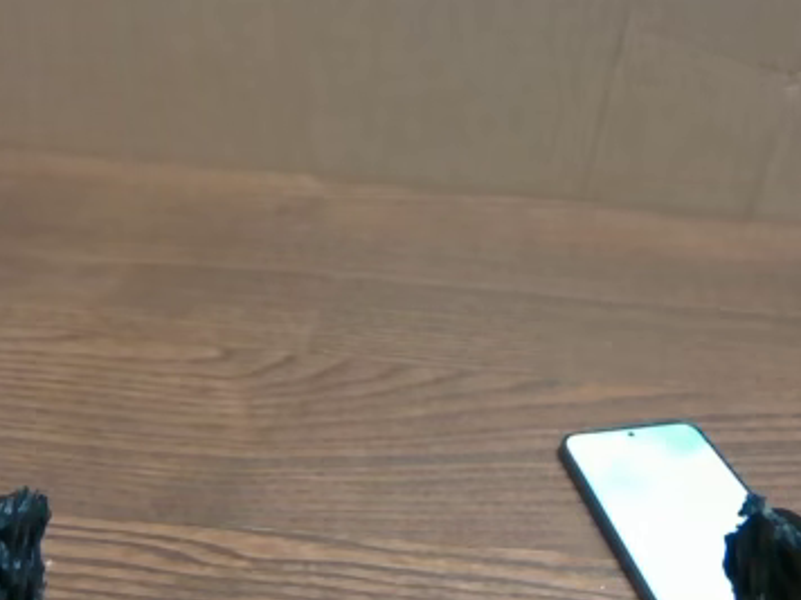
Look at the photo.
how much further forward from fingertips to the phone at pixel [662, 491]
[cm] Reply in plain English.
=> Approximately 18.2 centimeters.
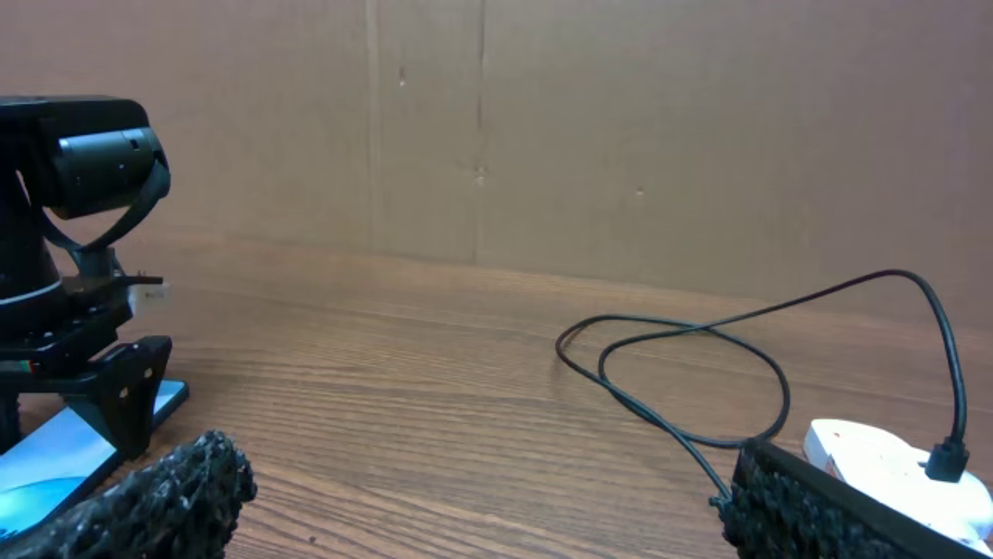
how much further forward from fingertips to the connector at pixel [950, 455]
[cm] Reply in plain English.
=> Approximately 14.1 centimeters.
